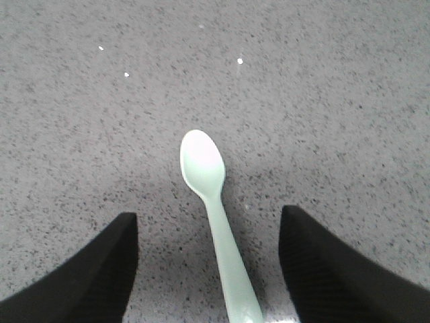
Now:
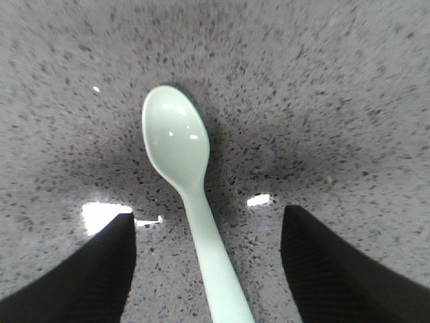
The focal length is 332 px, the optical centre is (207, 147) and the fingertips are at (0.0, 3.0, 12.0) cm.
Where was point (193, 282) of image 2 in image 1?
[211, 278]
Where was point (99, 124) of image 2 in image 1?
[151, 157]
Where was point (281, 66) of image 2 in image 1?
[273, 124]
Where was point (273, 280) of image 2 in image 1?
[276, 280]
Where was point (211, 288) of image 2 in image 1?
[224, 275]
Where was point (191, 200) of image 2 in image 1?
[212, 206]
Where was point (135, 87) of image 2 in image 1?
[176, 135]
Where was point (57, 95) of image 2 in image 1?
[127, 140]
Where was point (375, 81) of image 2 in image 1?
[339, 134]
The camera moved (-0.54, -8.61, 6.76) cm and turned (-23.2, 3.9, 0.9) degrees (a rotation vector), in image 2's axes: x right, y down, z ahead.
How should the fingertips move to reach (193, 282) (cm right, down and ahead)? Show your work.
Match in image 1: (211, 278)
Lens distortion: small
Without the rotation = (211, 278) rotated by (23.2, -3.9, -0.9) degrees = (189, 137)
Disparity in y = 137 - 282 = -145 px
Pixels from centre = 137 - 147 = -10 px
Depth = (focal length × move down - pixels from centre × move ahead) / disparity = (332 × (-8.61) - (-10) × 6.76) / (-145) = (-2858.52 - (-67.6)) / (-145) = -2790.92 / (-145) = 19.2 cm
Right of the camera = (x - centre x) × depth / focal length = (193 - 207) × 19.2 / 332 = -0.8 cm
Down from the camera = (y - centre y) × depth / focal length = (282 - 147) × 19.2 / 332 = 7.8 cm
From the fingertips = (right, down, depth) - fingertips = (-0.8, 7.8, 19.2) - (0.0, 3.0, 12.0) = (-0.8, 4.8, 7.2) cm
Between the fingers? no
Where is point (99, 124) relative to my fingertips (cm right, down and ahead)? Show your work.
Match in image 1: (151, 157)
Lens distortion: small
Without the rotation = (151, 157) rotated by (23.2, -3.9, -0.9) degrees = (121, 17)
Disparity in y = 17 - 124 = -107 px
Pixels from centre = 17 - 147 = -130 px
Depth = (focal length × move down - pixels from centre × move ahead) / disparity = (332 × (-8.61) - (-130) × 6.76) / (-107) = (-2858.52 - (-878.8)) / (-107) = -1979.72 / (-107) = 18.5 cm
Right of the camera = (x - centre x) × depth / focal length = (99 - 207) × 18.5 / 332 = -6.0 cm
Down from the camera = (y - centre y) × depth / focal length = (124 - 147) × 18.5 / 332 = -1.3 cm
From the fingertips = (right, down, depth) - fingertips = (-6.0, -1.3, 18.5) - (0.0, 3.0, 12.0) = (-6.0, -4.3, 6.5) cm
Between the fingers? no
